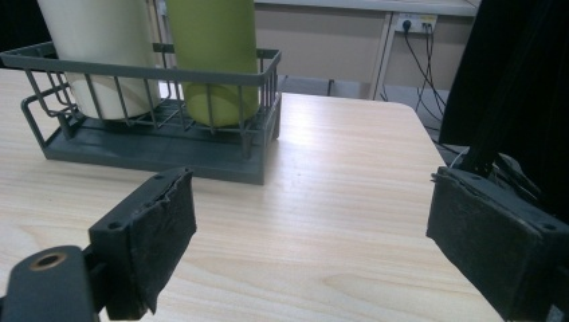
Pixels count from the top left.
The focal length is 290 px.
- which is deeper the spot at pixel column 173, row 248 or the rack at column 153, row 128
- the rack at column 153, row 128
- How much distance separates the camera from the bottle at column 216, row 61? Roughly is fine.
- approximately 23 centimetres
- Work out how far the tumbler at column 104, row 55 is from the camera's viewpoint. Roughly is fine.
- approximately 24 centimetres
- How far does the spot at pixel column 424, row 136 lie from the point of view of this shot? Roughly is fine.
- approximately 37 centimetres
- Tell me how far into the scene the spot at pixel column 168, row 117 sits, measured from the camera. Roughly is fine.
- approximately 31 centimetres
